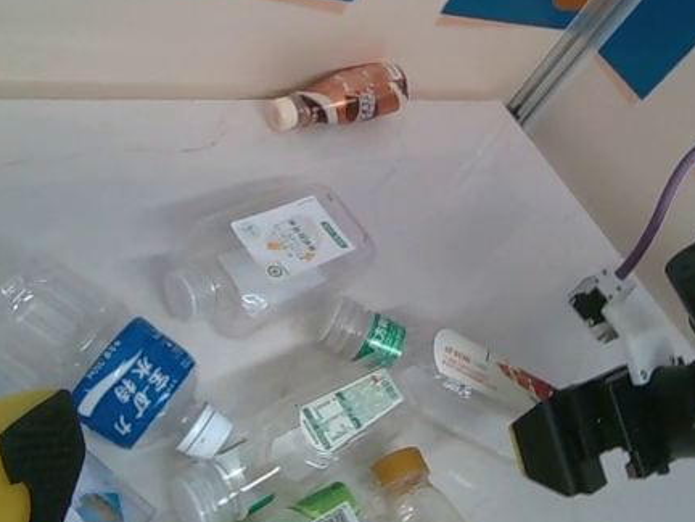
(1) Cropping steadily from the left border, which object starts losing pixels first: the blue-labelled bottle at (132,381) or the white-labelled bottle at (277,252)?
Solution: the blue-labelled bottle
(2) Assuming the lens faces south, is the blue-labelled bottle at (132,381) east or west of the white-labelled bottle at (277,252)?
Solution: east
